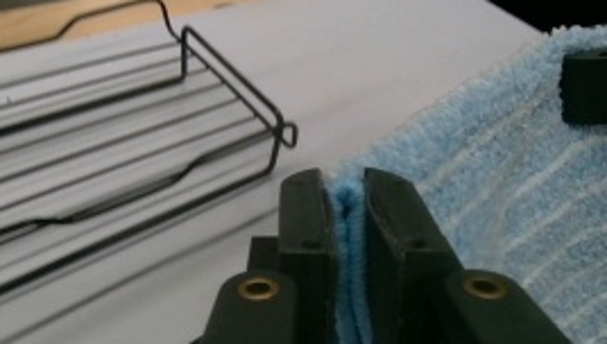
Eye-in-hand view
Input: farther from camera: the point at (19, 236) or the point at (50, 73)?
Output: The point at (50, 73).
Input: which is deeper the point at (12, 245) or the point at (161, 139)
Output: The point at (161, 139).
Input: Could you estimate how far the point at (365, 66) is from the camera? (in cm)
Output: 40.6 cm.
Input: Which object has the greater depth, the point at (580, 170) or the point at (438, 274)?
Output: The point at (580, 170).
